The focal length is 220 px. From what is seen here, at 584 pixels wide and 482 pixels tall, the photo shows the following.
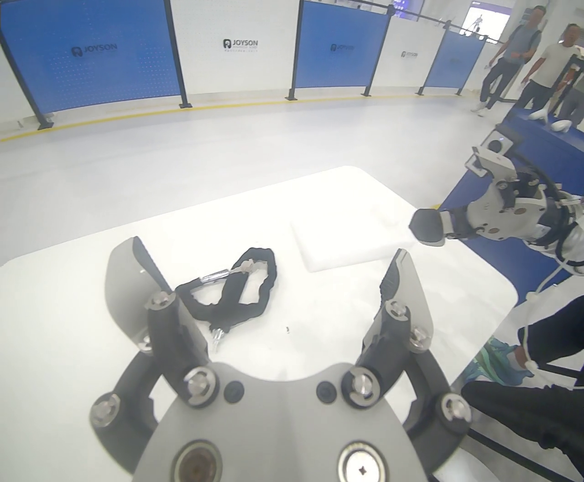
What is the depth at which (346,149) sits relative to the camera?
231.5 centimetres

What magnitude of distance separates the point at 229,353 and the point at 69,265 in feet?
1.245

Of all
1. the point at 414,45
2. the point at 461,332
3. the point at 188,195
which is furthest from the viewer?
the point at 414,45

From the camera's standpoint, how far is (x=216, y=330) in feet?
1.204

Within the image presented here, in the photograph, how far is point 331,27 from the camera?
8.814 ft

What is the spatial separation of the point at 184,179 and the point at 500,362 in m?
2.173

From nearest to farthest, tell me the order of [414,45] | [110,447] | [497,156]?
[110,447] → [497,156] → [414,45]

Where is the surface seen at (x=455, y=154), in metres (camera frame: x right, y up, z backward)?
(2.035, 1.042, -2.492)

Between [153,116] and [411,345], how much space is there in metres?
3.274

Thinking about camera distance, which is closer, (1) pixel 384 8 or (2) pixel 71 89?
(2) pixel 71 89

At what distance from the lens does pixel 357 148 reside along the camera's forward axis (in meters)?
2.363

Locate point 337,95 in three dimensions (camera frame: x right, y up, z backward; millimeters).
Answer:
(873, 2364, -3448)

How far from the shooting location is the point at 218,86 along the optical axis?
2.761m

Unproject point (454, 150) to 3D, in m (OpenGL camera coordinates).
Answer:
(2.077, 1.114, -2.555)

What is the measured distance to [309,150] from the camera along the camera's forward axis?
223.5 centimetres

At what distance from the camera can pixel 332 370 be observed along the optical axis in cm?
6.8

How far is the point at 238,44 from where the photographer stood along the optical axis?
98.39 inches

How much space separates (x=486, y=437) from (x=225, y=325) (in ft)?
3.102

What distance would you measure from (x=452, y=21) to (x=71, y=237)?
603.0 centimetres

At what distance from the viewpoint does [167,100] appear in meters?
2.616

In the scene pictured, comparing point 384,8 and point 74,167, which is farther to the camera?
point 384,8

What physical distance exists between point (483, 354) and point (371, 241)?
0.863 meters
